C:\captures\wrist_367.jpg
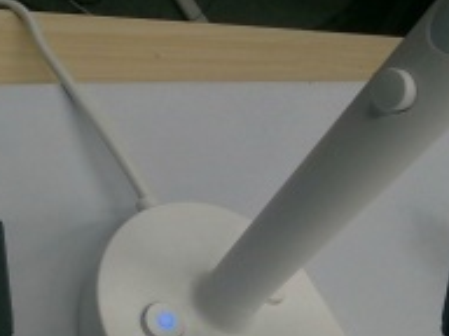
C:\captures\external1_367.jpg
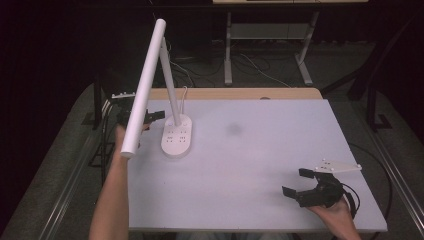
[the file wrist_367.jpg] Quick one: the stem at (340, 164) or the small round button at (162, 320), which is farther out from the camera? the small round button
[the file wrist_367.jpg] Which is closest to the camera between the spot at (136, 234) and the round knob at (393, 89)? the round knob at (393, 89)
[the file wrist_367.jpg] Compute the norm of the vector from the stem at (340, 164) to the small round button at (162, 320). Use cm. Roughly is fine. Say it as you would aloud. nine centimetres
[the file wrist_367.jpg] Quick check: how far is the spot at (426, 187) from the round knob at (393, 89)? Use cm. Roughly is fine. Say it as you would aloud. twenty-nine centimetres
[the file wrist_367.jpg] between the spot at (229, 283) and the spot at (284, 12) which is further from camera the spot at (284, 12)
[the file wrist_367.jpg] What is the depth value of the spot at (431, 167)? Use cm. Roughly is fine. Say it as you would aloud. forty-one centimetres
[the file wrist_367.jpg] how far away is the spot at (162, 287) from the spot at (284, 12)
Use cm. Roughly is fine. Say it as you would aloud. two hundred twelve centimetres
